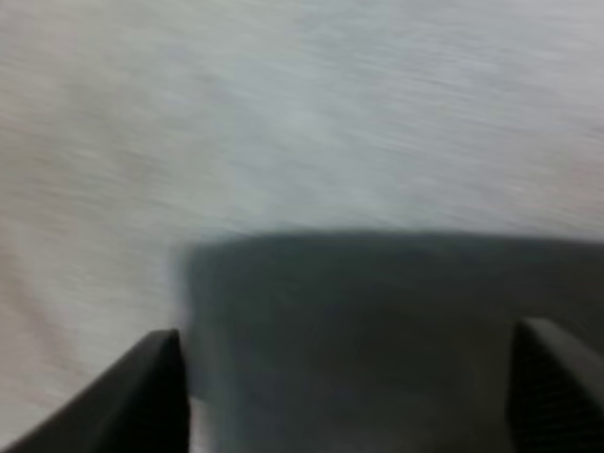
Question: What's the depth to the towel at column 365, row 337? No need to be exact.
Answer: The depth is 12 inches.

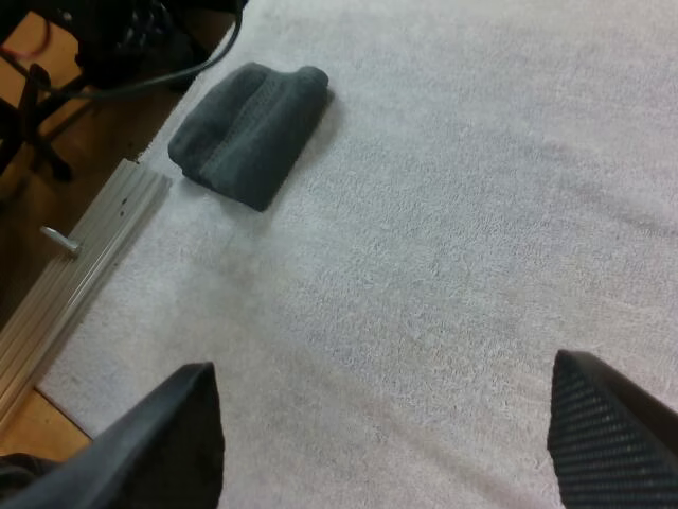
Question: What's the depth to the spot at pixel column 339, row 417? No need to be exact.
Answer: The depth is 20 inches.

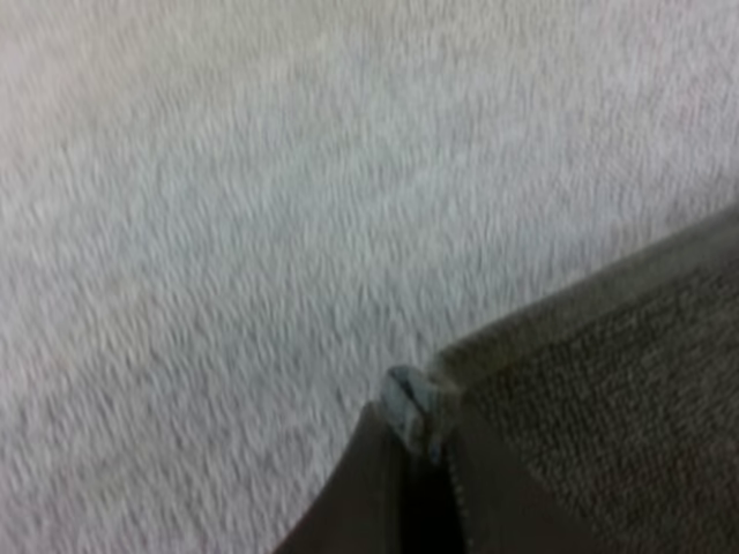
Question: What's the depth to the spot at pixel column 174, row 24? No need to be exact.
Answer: The depth is 8 inches.

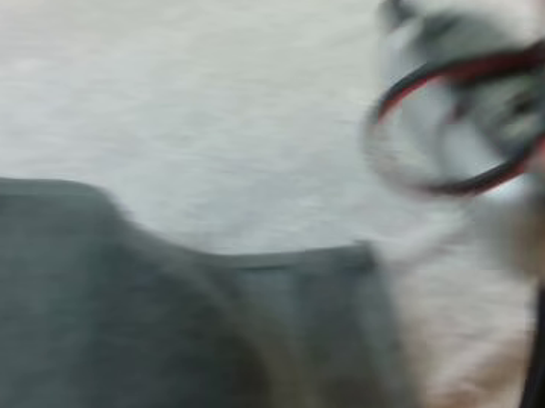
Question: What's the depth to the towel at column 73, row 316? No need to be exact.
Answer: The depth is 15 inches.

